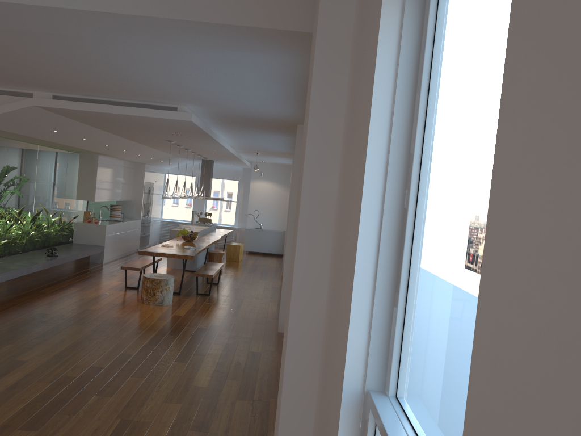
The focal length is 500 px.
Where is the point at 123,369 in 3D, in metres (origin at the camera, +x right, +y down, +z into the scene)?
(-1.58, 1.43, 4.75)

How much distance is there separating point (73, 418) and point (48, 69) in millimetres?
2981

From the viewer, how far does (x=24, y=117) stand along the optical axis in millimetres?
6099

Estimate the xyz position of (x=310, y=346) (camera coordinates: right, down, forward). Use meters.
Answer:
(0.07, 0.46, 1.81)

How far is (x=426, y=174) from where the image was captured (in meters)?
1.08

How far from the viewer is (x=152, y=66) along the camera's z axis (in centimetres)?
401

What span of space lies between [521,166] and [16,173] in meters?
9.10

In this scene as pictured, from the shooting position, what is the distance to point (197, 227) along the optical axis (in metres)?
12.1

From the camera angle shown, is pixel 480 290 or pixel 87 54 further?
pixel 87 54

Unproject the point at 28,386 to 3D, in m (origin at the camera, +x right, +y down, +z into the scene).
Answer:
(-2.18, 1.40, 4.19)

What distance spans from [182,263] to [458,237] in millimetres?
10395

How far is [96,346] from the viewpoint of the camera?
536 centimetres

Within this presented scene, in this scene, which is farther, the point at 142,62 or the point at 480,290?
the point at 142,62

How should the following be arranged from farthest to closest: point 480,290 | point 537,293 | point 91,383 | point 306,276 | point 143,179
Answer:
1. point 143,179
2. point 91,383
3. point 306,276
4. point 480,290
5. point 537,293

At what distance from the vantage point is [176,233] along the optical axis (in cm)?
1083

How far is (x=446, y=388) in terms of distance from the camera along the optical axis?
829 millimetres

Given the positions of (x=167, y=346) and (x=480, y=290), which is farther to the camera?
(x=167, y=346)

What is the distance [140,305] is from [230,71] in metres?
4.49

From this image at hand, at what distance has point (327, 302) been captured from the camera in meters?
1.76

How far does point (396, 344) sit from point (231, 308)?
22.0 ft

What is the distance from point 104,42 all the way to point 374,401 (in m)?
3.18

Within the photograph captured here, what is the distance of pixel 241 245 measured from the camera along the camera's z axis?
13.1 m

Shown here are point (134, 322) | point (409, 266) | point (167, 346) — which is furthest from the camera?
point (134, 322)
